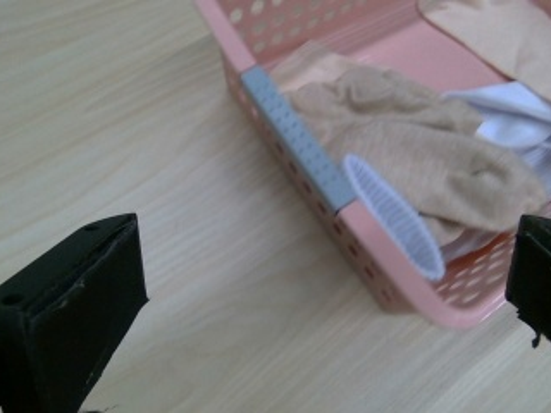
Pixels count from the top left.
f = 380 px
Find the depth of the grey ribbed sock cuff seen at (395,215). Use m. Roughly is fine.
Approximately 0.17 m
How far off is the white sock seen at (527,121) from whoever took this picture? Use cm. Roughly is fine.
Approximately 23 cm
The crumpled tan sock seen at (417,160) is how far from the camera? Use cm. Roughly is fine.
Approximately 21 cm
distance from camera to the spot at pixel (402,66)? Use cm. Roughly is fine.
Approximately 28 cm
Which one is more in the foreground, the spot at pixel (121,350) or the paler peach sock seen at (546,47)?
The spot at pixel (121,350)
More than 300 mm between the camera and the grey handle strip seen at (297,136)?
Nope
